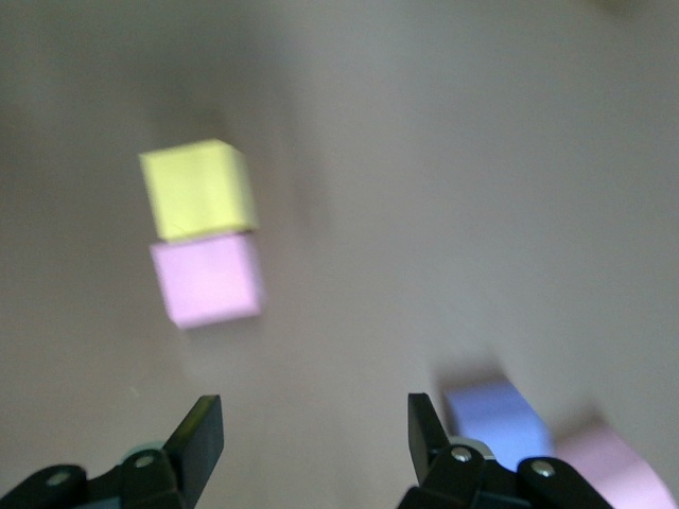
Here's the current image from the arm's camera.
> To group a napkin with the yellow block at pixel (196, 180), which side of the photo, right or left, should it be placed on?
Left.
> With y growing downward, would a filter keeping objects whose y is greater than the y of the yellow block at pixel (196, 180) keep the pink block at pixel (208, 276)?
Yes.
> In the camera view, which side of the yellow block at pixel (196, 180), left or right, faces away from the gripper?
Left.
